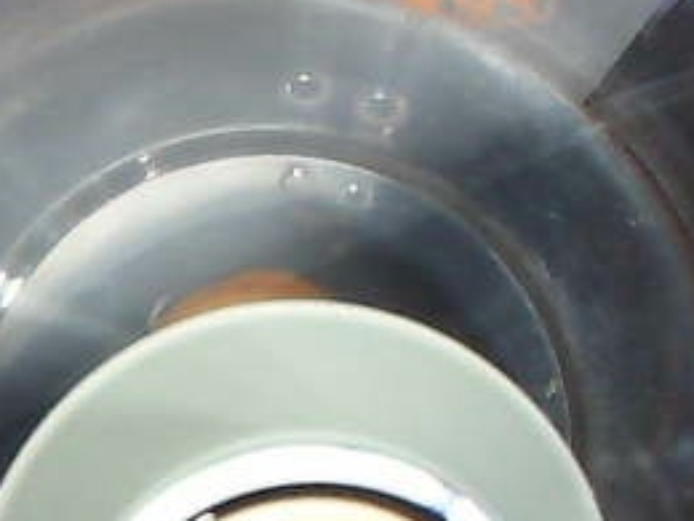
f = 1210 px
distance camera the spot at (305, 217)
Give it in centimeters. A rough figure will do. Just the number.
26

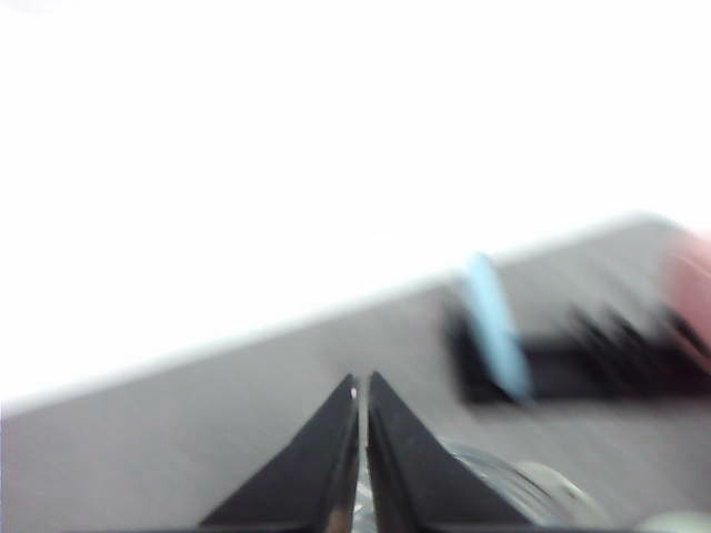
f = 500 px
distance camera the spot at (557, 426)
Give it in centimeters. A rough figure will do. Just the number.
66

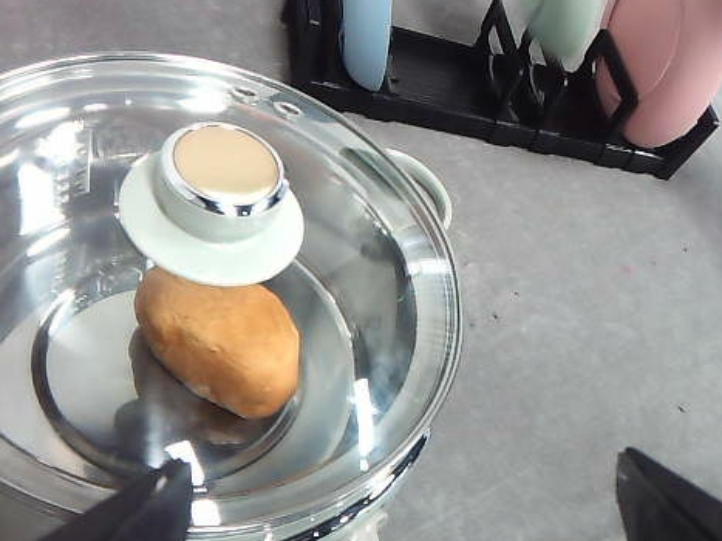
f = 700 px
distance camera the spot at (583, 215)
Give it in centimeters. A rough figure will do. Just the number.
65

